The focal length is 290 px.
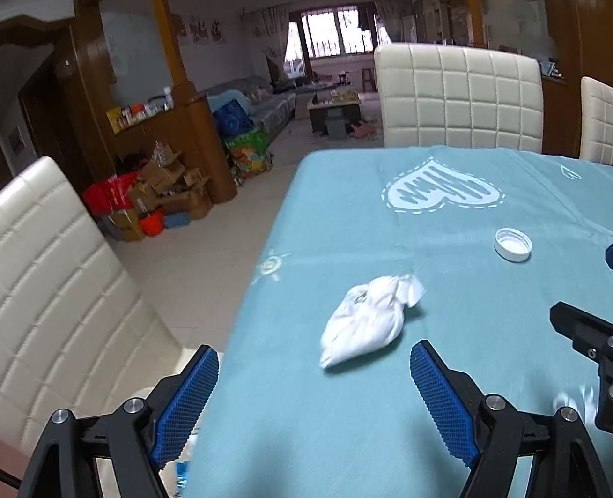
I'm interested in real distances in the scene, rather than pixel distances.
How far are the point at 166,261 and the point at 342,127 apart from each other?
2.17 metres

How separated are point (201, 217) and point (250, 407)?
81.42 inches

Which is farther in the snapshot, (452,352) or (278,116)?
(278,116)

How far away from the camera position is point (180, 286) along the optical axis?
1494 mm

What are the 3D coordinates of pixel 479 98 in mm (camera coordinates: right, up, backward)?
(362, 328, -469)

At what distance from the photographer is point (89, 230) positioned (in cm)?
37.0

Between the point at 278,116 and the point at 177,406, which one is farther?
the point at 278,116

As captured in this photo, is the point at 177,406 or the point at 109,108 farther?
the point at 109,108

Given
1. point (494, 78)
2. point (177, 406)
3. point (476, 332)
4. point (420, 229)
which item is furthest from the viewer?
point (494, 78)

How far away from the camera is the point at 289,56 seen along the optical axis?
4716mm

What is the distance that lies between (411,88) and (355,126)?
261.1 cm

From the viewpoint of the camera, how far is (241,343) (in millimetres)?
213

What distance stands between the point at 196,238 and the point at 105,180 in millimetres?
1025

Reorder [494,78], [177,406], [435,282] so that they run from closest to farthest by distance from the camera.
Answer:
1. [177,406]
2. [435,282]
3. [494,78]

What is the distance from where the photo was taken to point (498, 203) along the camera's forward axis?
0.959 ft

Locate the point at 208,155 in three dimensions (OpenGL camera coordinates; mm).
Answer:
(-730, 700, -1980)

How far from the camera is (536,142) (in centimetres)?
46.8

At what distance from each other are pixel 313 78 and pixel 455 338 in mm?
5868

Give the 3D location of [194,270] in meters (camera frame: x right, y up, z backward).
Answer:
(-0.652, -0.115, -1.579)

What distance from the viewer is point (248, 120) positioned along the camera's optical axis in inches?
96.26

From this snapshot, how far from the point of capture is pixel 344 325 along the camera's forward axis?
18.3cm

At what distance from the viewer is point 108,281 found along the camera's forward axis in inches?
15.85

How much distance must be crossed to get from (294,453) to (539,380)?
167 millimetres
